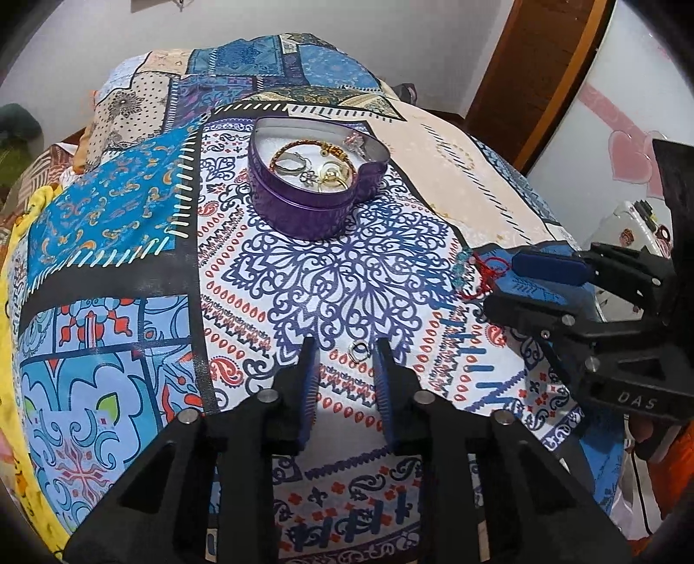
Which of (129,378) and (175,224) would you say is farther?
(175,224)

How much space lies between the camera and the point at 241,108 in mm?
212

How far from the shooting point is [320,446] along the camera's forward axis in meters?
0.09

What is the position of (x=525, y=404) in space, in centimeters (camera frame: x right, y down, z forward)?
(8.8, 6.2, 10.0)

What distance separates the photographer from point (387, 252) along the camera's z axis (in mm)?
154

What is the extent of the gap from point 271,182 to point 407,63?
1861 millimetres

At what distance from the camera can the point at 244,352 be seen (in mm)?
115

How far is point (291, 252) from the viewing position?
5.69 inches

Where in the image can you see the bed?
[108,208]

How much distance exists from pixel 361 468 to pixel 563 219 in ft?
3.89

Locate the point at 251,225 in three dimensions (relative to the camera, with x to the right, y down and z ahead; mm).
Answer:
(-58, -32, 152)

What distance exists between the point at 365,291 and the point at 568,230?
3.678 feet

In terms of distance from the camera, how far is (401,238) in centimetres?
16.3

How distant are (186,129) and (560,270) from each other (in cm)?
35.6

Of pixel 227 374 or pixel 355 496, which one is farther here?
pixel 227 374

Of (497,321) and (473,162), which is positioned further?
(473,162)

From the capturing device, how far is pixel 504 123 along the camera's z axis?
4.581 ft

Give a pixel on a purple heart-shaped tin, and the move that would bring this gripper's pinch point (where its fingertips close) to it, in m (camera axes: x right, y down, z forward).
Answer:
(303,208), offset (-0.023, -0.071, 0.003)

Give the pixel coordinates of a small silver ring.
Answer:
(359,349)

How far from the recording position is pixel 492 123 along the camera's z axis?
1503 mm
